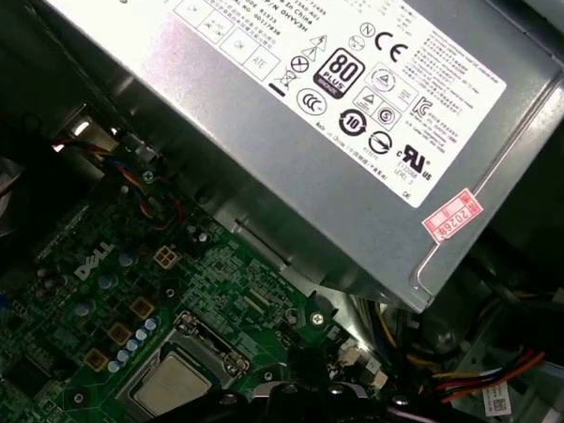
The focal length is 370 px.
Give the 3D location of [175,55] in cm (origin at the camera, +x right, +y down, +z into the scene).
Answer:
(-2.6, -3.7, 8.9)

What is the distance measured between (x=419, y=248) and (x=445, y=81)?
4.3 centimetres

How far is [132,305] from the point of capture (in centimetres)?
20.7

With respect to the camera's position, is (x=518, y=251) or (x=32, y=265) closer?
(x=32, y=265)

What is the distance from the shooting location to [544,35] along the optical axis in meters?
0.10

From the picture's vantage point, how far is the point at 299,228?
0.10 meters

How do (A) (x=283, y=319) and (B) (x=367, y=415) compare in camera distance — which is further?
(A) (x=283, y=319)

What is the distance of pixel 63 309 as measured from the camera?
8.28 inches

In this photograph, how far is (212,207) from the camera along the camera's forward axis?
9.13 inches

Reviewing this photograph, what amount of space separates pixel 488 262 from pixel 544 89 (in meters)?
0.18

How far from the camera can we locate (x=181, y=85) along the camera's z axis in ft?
0.29

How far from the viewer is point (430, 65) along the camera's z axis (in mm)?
94

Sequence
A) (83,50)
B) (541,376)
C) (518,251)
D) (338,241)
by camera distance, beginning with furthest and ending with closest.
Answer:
(518,251) > (541,376) > (83,50) > (338,241)

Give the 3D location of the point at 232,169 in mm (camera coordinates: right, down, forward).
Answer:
(-13, -11, 100)

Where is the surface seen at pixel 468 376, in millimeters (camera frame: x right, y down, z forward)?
(95, 84, 185)

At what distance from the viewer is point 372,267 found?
0.09m

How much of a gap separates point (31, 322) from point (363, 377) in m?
0.19

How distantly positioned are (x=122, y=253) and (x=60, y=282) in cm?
3.9

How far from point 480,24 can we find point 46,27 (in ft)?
0.42

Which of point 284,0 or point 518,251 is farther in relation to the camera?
point 518,251

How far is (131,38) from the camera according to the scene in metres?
0.09

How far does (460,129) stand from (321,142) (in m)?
0.04

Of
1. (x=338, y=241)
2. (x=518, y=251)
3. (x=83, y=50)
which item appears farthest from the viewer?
(x=518, y=251)
